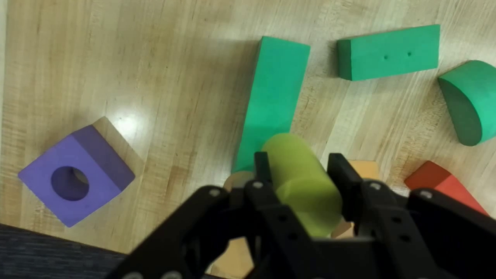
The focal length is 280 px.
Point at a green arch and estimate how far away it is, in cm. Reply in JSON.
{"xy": [277, 89], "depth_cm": 21.8}
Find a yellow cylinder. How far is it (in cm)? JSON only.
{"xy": [302, 180], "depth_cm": 14.1}
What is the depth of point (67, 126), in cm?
31.2
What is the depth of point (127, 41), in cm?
28.5
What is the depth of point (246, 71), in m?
0.290
